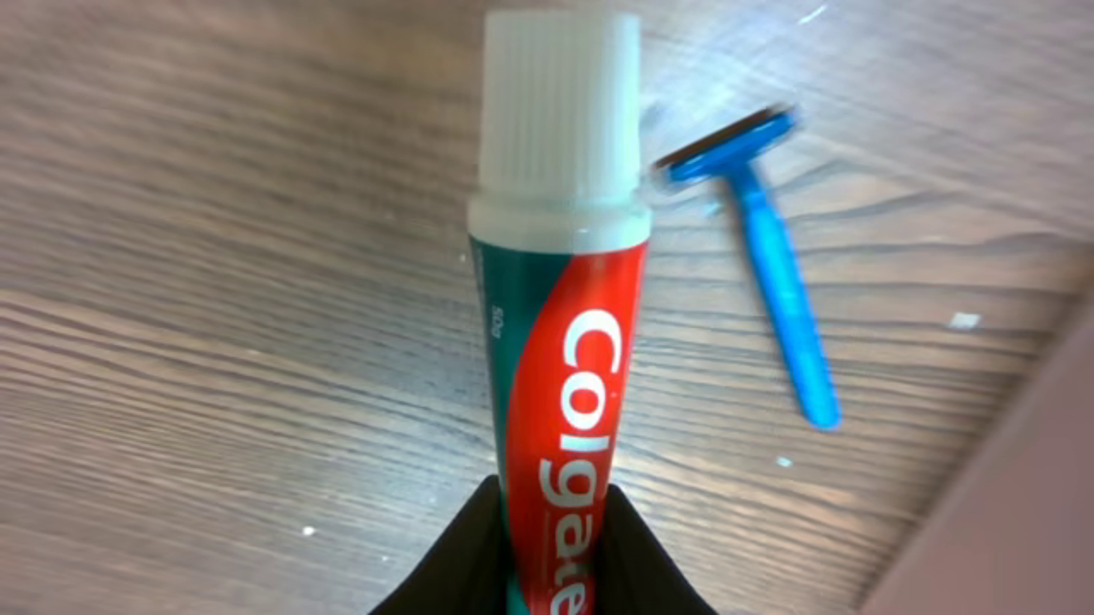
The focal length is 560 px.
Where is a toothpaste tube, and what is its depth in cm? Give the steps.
Location: (556, 214)
Endpoints: (484, 312), (636, 312)
Apparent size = 636 - 484 = 152 px
Physical size ≈ 1.7 cm
Depth = focal length × physical size / apparent size = 560 × 1.7 / 152 = 6.3 cm
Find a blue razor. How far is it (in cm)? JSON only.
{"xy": [715, 156], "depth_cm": 17.1}
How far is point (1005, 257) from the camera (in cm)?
19.0
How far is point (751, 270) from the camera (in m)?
0.192
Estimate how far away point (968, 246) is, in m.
0.189
